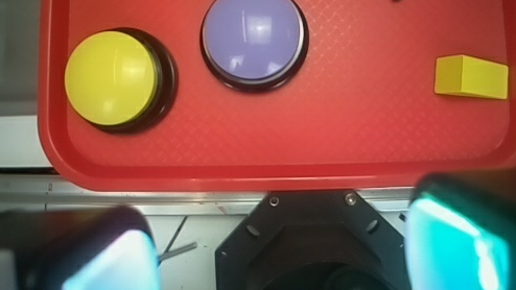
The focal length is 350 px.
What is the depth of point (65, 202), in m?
0.28
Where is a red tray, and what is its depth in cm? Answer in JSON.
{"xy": [334, 129], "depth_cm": 29.0}
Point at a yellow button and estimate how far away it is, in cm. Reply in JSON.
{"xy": [113, 76], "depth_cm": 24.8}
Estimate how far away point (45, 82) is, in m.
0.27
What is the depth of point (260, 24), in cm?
25.9
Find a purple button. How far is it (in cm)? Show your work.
Position in the image: (253, 33)
Endpoints: (202, 37), (304, 37)
Size in pixels = 304 − 202 = 102 px
Actual size ≈ 7.7 cm
Depth = focal length × actual size ÷ size in pixels = 350 × 7.7 ÷ 102 = 26.4 cm
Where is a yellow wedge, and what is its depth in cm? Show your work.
Position in the image: (471, 76)
Endpoints: (470, 96), (473, 57)
Size in pixels = √((473 − 470)² + (96 − 57)²) = 39 px
Actual size ≈ 3.2 cm
Depth = focal length × actual size ÷ size in pixels = 350 × 3.2 ÷ 39 = 28.7 cm
